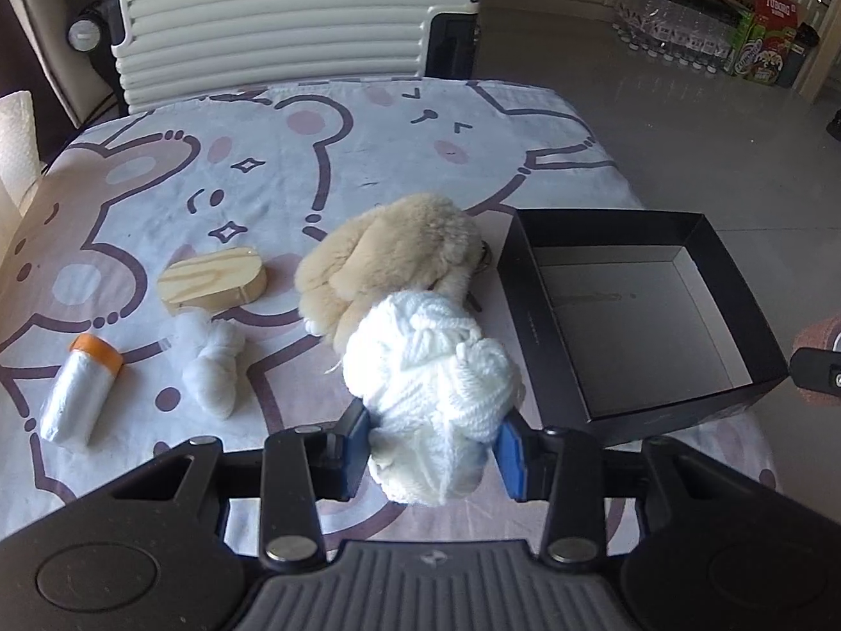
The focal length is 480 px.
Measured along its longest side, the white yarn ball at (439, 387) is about 65mm.
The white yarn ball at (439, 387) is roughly 44mm across.
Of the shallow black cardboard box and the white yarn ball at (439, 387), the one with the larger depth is the shallow black cardboard box.
